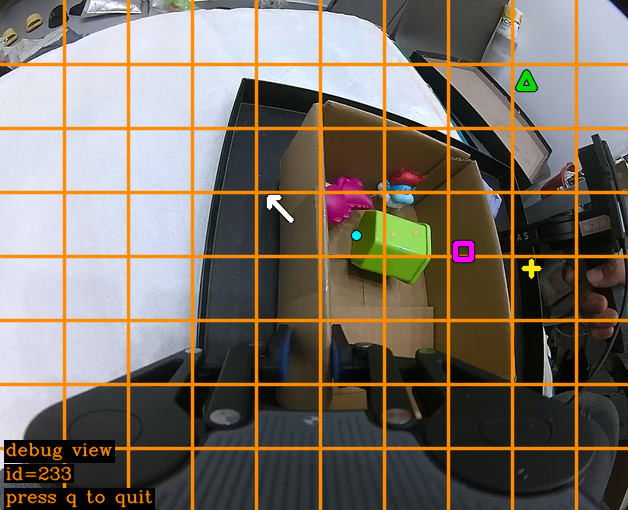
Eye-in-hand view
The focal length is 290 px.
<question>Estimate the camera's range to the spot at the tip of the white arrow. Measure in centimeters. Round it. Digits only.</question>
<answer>26</answer>
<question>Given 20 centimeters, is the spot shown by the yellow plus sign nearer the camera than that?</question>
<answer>No.</answer>
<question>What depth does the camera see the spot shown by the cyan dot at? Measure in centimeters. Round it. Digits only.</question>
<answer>25</answer>
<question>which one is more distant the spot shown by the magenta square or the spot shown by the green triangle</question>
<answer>spot shown by the green triangle</answer>
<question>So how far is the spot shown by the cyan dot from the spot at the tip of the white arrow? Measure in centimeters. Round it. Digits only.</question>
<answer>9</answer>
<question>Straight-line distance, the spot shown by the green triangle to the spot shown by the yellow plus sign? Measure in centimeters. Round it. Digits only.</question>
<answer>73</answer>
